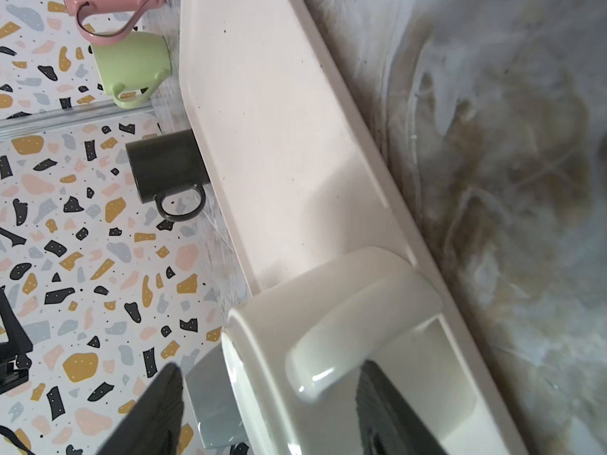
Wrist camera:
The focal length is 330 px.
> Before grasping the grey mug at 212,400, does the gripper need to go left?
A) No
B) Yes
B
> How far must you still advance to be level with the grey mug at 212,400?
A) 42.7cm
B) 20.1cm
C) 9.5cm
C
